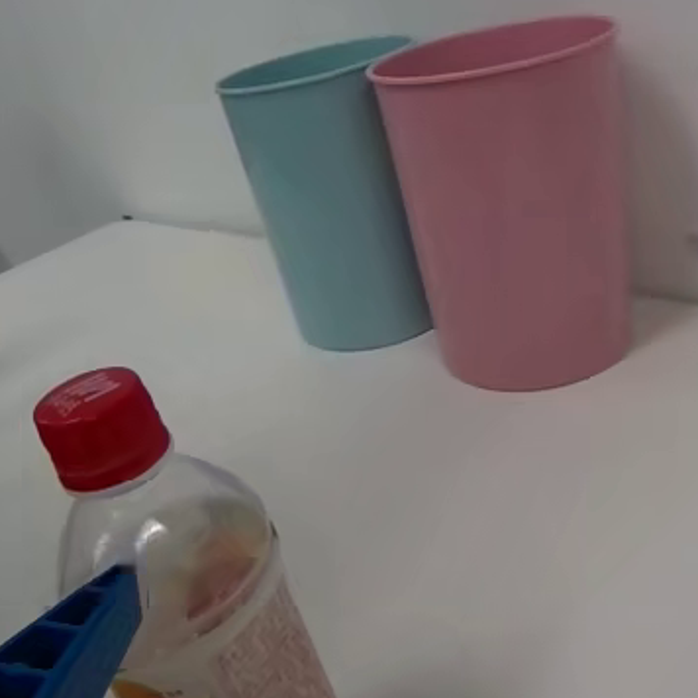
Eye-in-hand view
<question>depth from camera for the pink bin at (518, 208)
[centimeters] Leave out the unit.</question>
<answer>48.2</answer>
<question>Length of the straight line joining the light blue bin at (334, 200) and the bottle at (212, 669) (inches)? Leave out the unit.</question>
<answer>16.3</answer>
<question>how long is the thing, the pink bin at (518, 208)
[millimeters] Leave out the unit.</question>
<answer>266</answer>
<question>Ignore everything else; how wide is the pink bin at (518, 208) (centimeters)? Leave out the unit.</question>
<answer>14.8</answer>
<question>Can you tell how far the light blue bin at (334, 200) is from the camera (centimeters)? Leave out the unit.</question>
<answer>58.4</answer>
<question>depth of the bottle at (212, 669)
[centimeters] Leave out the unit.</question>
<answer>22.8</answer>
